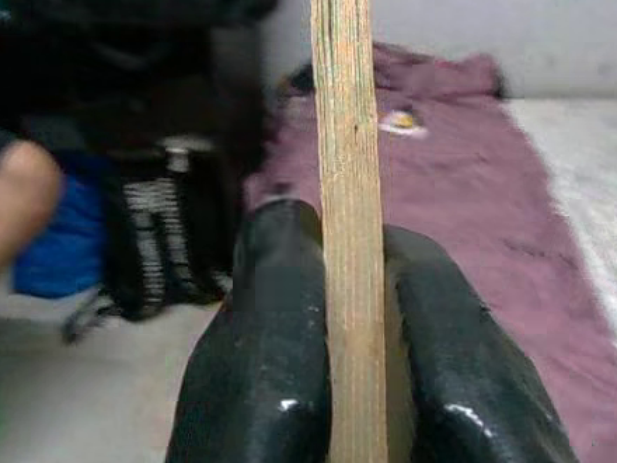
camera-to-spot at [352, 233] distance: 8 cm
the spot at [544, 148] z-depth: 106 cm
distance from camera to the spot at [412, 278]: 8 cm
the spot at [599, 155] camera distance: 103 cm
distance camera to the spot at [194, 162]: 114 cm
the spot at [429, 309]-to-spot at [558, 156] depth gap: 96 cm
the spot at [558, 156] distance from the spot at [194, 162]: 69 cm
